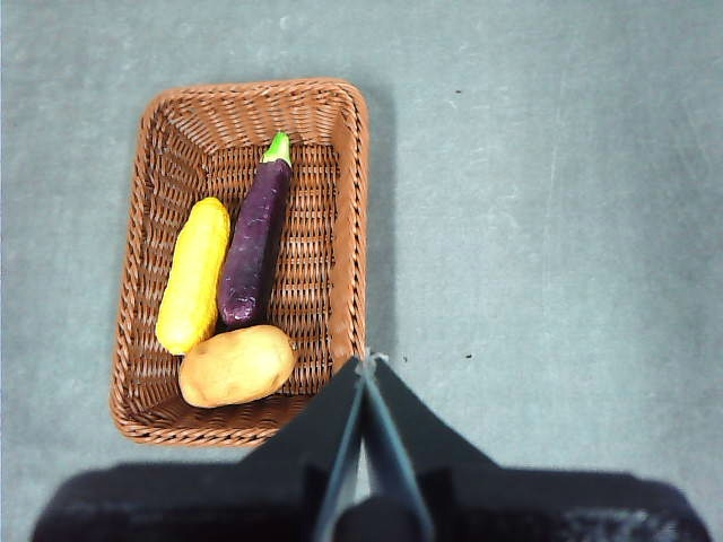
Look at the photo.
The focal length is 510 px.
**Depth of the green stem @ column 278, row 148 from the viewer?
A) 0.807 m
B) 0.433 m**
B

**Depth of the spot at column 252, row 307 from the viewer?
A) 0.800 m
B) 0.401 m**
B

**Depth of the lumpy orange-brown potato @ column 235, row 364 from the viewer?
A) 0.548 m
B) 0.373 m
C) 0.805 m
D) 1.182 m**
B

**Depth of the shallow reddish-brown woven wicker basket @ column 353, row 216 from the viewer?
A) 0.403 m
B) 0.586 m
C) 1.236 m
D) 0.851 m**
A

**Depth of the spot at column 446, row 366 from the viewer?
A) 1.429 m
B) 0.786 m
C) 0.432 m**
C

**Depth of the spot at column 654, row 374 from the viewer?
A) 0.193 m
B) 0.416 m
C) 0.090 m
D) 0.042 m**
B

